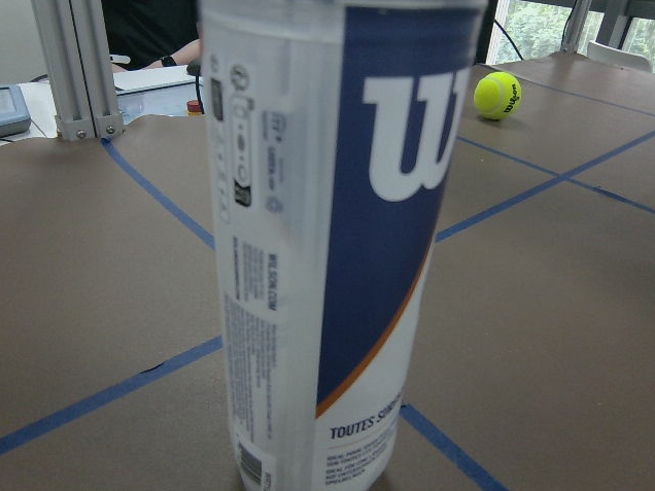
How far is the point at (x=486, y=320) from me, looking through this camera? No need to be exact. 13 in
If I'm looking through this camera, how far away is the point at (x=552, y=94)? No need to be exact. 34 in
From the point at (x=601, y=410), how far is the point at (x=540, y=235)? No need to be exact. 8 in
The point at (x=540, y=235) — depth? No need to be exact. 17 in
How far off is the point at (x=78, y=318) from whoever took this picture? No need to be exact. 12 in
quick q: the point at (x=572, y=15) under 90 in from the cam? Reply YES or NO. YES
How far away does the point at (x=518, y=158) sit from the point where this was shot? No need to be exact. 24 in
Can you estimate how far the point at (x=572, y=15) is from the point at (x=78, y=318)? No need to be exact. 53 in
